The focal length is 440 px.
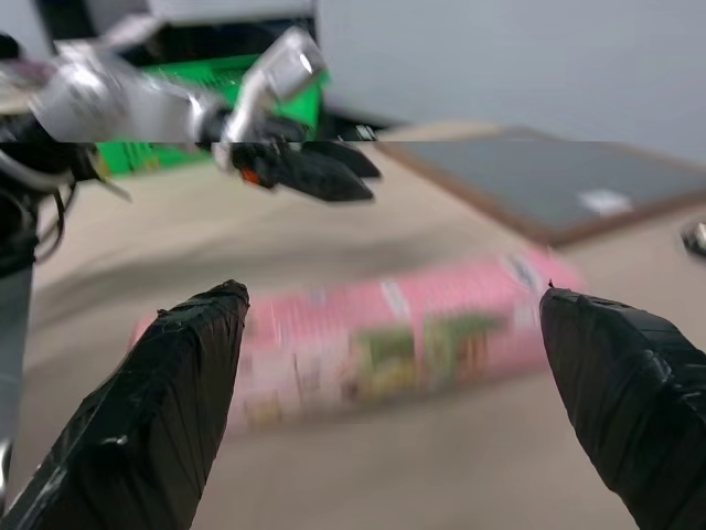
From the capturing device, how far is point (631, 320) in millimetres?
72

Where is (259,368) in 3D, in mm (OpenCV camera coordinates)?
(-47, 54, 229)

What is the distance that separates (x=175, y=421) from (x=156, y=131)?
308 millimetres

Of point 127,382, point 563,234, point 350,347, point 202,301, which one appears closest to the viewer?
point 127,382

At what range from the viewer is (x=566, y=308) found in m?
0.09

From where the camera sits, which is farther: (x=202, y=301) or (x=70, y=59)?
(x=70, y=59)

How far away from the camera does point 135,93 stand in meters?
0.30

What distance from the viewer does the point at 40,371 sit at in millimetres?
301

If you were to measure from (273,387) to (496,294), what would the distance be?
0.14m

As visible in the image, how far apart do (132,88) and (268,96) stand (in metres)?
0.10

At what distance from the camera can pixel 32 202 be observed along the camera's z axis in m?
0.33

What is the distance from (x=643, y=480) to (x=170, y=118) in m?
0.34

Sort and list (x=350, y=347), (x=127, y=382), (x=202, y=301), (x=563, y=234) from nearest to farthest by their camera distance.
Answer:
(x=127, y=382)
(x=202, y=301)
(x=350, y=347)
(x=563, y=234)

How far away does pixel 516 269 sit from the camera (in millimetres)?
265

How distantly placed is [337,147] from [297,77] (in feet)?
0.22

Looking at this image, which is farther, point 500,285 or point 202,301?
point 500,285

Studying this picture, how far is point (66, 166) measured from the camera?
1.083 ft

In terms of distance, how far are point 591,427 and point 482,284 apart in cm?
18.4

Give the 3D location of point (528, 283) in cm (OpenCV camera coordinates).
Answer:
(10.6, 1.1, 25.4)

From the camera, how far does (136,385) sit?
2.36 inches

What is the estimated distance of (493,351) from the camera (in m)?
0.25

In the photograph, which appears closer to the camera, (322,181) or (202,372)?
(202,372)

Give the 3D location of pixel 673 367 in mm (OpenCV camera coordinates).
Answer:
(46, 14, 61)
